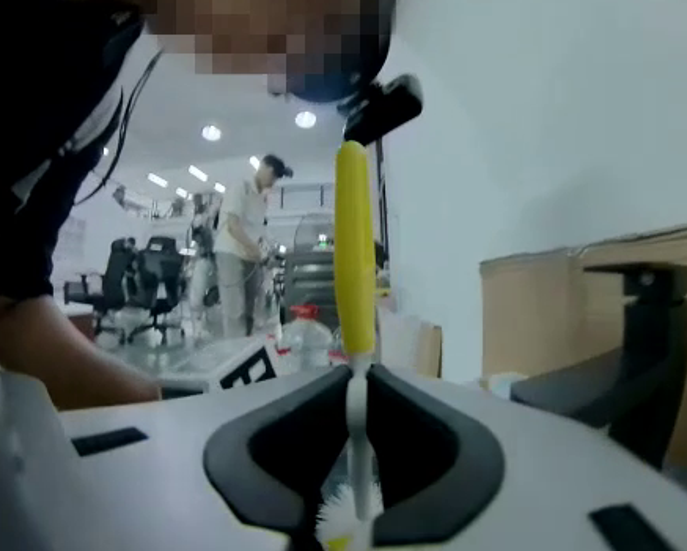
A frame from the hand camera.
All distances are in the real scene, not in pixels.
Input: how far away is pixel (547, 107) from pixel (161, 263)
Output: 3.18 meters.
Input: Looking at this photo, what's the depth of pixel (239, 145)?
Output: 6.50 meters.
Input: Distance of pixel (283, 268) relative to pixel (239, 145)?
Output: 7.10 meters.
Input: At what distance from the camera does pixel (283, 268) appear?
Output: 1.40 meters.
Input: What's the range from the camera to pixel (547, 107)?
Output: 0.25 meters.
